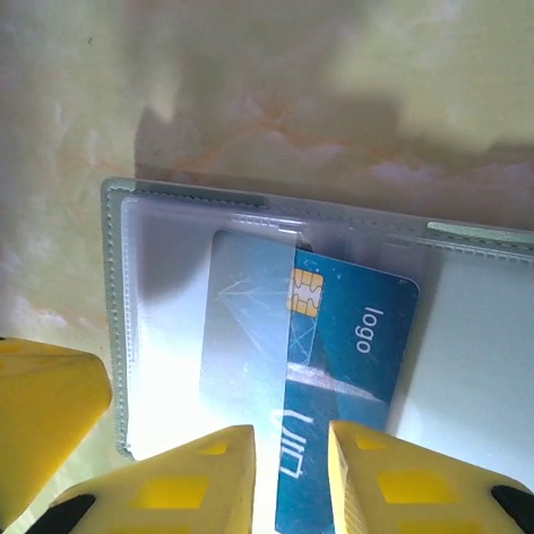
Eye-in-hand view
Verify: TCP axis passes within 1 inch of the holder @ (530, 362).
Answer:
No.
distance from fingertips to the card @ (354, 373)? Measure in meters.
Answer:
Around 0.024 meters.
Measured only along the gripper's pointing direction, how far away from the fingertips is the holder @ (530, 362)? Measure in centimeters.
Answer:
Around 0.6 centimeters.
